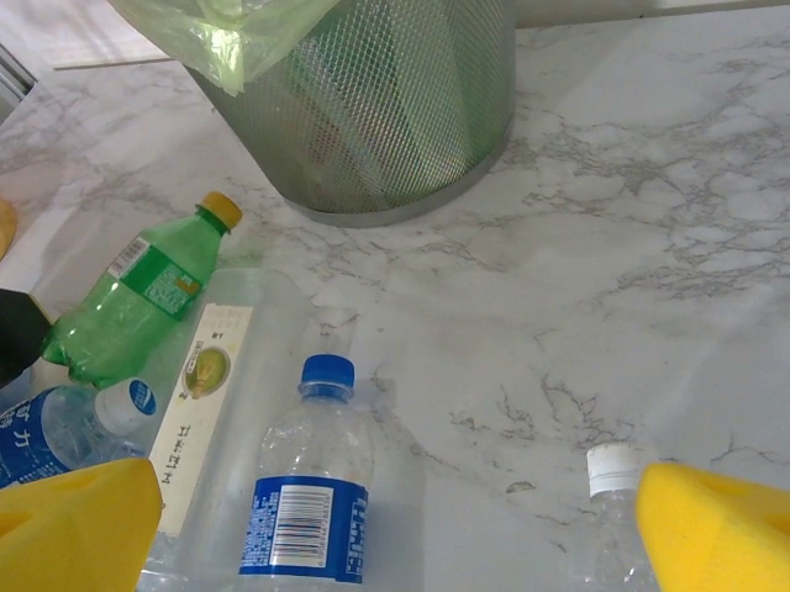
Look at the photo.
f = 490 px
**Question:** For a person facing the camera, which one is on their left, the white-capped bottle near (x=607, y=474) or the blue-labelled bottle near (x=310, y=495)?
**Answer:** the white-capped bottle

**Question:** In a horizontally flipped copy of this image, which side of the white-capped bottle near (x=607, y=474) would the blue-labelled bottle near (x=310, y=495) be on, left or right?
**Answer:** right

